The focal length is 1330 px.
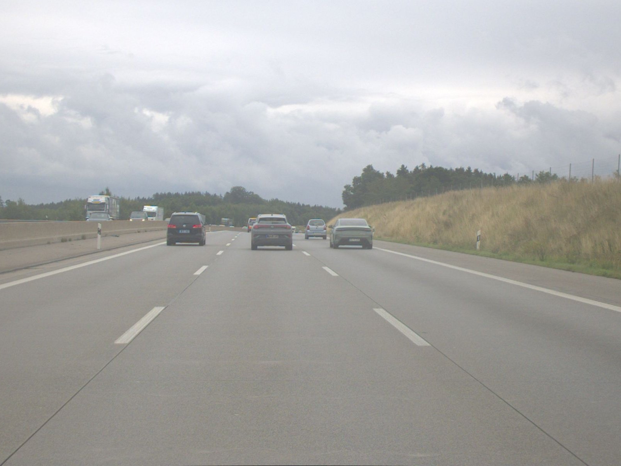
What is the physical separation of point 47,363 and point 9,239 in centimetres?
3156

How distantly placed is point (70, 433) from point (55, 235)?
45213 mm

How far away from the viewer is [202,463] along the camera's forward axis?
816cm

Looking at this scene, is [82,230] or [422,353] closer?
[422,353]

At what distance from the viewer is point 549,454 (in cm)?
859

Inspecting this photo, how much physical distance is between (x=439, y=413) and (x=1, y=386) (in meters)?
3.92

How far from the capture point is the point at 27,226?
156ft

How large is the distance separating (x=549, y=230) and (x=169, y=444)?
55800 mm

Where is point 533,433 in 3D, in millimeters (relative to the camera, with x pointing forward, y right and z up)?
(9372, 1565, -1402)

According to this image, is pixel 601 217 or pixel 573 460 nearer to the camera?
pixel 573 460

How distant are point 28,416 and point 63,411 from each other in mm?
339

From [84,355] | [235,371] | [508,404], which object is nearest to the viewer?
[508,404]

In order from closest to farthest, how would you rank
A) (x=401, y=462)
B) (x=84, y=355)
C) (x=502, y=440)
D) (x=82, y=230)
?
1. (x=401, y=462)
2. (x=502, y=440)
3. (x=84, y=355)
4. (x=82, y=230)

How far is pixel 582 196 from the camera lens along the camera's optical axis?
65.9 metres

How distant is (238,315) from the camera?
19.8 metres

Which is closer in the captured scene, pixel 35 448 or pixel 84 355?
pixel 35 448

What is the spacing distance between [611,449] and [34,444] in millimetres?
3813

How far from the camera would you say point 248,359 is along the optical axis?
1393 cm

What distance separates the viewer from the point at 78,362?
13.4m

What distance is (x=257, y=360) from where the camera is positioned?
13.7 meters

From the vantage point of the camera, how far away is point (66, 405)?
1050 cm

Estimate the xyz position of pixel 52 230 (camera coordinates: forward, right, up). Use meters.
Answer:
(53.25, -10.35, 0.11)

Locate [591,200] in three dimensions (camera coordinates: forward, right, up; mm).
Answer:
(63014, 13281, 1518)
